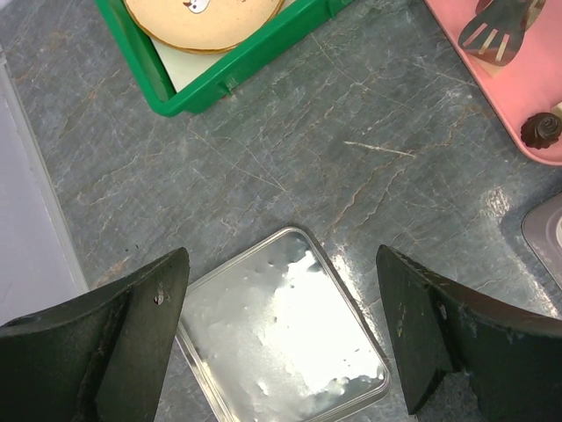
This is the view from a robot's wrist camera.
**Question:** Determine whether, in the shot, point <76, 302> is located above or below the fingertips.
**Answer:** In the shot, point <76, 302> is below the fingertips.

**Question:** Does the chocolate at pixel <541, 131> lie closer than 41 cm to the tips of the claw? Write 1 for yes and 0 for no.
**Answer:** 1

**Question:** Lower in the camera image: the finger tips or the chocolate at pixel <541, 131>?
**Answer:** The finger tips are lower in the camera image.

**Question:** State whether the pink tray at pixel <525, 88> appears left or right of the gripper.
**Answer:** Right, that's it.

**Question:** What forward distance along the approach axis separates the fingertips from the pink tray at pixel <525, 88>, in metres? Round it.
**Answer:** 0.19 m.

